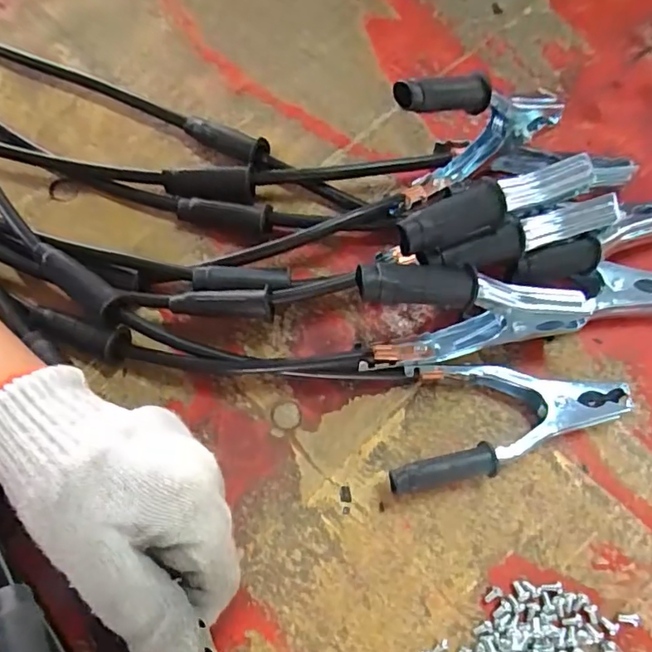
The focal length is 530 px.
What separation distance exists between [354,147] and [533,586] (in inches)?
12.85

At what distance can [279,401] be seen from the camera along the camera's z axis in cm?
33.4

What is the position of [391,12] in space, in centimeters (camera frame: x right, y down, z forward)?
(5.4, -24.5, 48.2)

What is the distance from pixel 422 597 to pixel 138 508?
17.6cm

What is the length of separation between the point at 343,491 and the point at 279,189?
219 millimetres

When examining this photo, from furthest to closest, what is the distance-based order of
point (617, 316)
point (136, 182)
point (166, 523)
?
point (136, 182) > point (617, 316) > point (166, 523)

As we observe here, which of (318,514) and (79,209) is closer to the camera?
(318,514)

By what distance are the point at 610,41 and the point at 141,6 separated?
1.257 feet

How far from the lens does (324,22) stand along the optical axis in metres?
0.48

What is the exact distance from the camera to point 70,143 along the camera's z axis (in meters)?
0.43

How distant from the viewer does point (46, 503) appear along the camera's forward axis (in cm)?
19.2

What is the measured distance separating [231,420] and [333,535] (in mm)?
95

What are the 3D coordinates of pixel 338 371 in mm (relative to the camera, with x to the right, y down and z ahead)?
(8, 32, 328)

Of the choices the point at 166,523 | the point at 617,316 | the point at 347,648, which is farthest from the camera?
the point at 617,316

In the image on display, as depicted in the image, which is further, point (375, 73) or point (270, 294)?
point (375, 73)

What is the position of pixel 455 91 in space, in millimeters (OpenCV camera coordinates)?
(75, -128, 330)

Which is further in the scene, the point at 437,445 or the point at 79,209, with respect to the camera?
the point at 79,209

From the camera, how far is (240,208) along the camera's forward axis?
373 mm

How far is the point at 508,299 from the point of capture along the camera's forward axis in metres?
0.29

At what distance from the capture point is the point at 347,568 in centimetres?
28.5

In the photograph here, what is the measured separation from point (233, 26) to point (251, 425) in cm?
33.1

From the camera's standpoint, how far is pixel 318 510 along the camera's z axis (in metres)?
0.30

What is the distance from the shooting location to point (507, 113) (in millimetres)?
379
